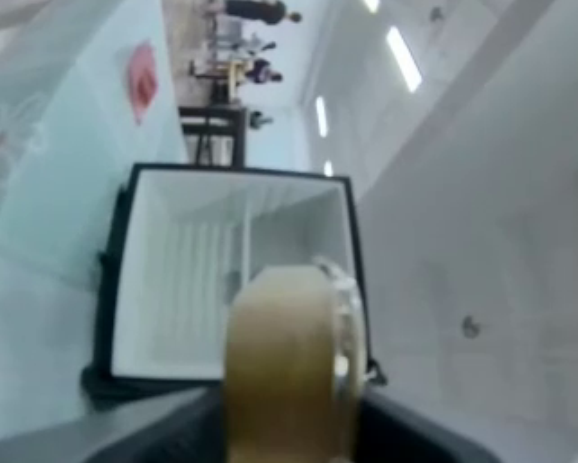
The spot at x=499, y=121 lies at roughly 1298 millimetres from the camera.
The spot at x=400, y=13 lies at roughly 2905 millimetres from the camera.
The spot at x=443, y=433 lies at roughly 59 millimetres from the camera.
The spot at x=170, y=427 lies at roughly 64 millimetres from the camera.
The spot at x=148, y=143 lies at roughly 627 millimetres from the camera.
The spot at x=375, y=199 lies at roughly 2239 millimetres from the camera.
